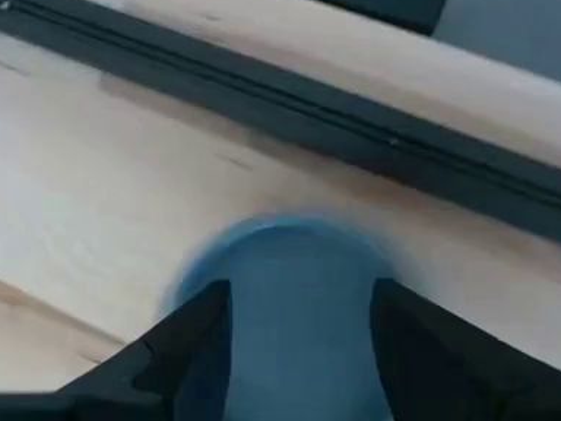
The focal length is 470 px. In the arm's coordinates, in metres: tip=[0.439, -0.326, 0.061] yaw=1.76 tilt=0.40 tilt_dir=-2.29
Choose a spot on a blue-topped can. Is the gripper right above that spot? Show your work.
Blue-topped can: pixel (288, 336)
Going straight down, the gripper lands at: (310, 290)
Gap right in the picture ≈ -0.006 m
Gap up in the picture ≈ -0.013 m
Picture right, in the arm's axes = (cos(yaw), sin(yaw)) = (cos(1.76), sin(1.76)) = (-0.188, 0.982)
Picture up, in the arm's axes = (-sin(yaw), cos(yaw)) = (-0.982, -0.188)
Move = gap right × picture right + gap up × picture up = -0.006 × (-0.188, 0.982) + (-0.013) × (-0.982, -0.188) = (0.014, -0.003) m
New position = tip + move = (0.439, -0.326) + (0.014, -0.003) = (0.453, -0.329) m
Distance to move = √(0.014² + (-0.003)²) = 0.014 m
Lined up (within 0.02 m)? 0.014 < 0.02, so yes
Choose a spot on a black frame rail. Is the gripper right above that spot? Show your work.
Black frame rail: pixel (371, 116)
Going straight down, the gripper lands at: (310, 290)
Gap right in the picture ≈ 0.015 m
Gap up in the picture ≈ 0.049 m
Picture right, in the arm's axes = (cos(yaw), sin(yaw)) = (cos(1.76), sin(1.76)) = (-0.188, 0.982)
Picture up, in the arm's axes = (-sin(yaw), cos(yaw)) = (-0.982, -0.188)
Move = gap right × picture right + gap up × picture up = 0.015 × (-0.188, 0.982) + 0.049 × (-0.982, -0.188) = (-0.051, 0.006) m
New position = tip + move = (0.439, -0.326) + (-0.051, 0.006) = (0.388, -0.320) m
Distance to move = √((-0.051)² + 0.006²) = 0.051 m
Lined up (within 0.02 m)? 0.051 ≥ 0.02, so no
